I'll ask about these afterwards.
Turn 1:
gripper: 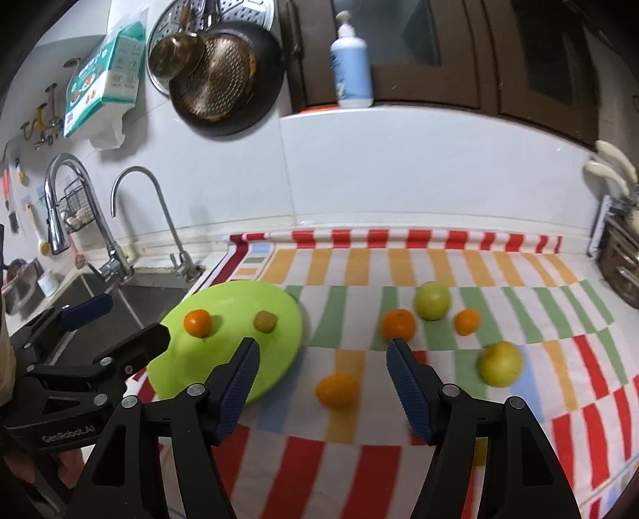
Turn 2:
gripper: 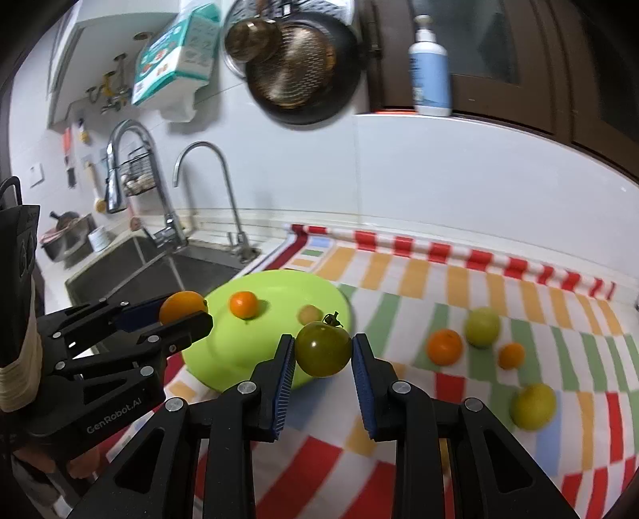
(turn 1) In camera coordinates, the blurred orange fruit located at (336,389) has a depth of 20.8cm.
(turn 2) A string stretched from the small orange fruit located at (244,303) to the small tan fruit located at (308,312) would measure 8.6cm.
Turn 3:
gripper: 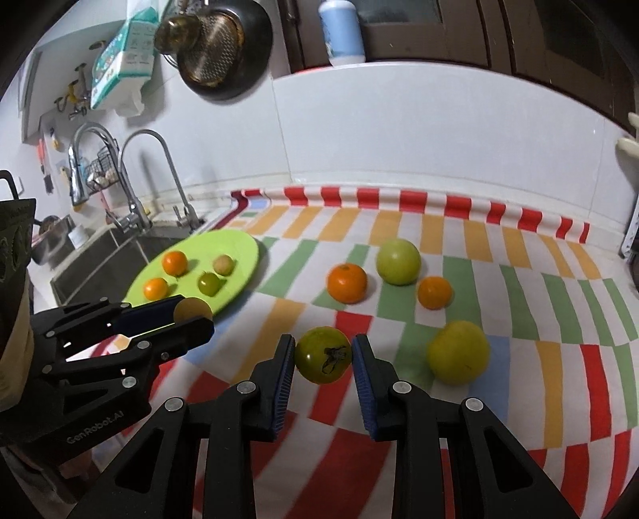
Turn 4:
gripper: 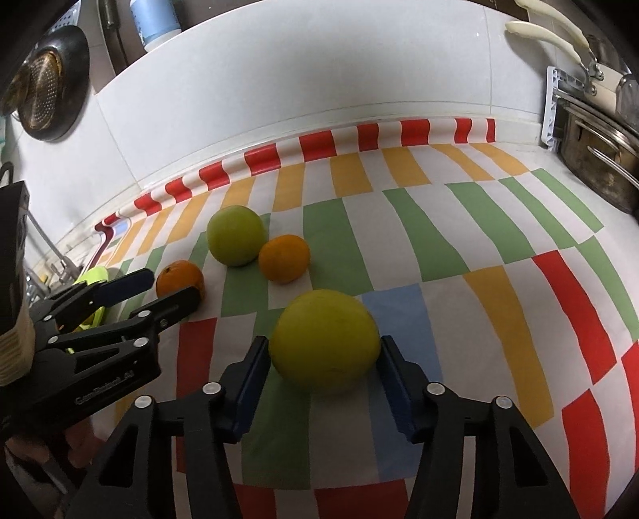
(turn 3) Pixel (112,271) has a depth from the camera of 44.7cm.
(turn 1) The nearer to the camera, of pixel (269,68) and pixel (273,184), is pixel (269,68).
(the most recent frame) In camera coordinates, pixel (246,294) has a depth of 17.3cm.
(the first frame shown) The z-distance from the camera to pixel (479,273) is 34.9cm.
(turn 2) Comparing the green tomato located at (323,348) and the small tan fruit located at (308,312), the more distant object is the small tan fruit.
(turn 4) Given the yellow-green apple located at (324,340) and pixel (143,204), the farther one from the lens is pixel (143,204).
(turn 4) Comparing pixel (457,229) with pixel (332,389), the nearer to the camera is pixel (332,389).
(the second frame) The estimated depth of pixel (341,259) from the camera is 44.0cm.
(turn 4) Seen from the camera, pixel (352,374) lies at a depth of 9.6cm.
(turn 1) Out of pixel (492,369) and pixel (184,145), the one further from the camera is pixel (184,145).
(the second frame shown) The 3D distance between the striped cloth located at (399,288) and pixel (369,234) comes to 12.0cm.
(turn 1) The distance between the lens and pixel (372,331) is 28.9cm.
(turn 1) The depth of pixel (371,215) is 43.1cm.
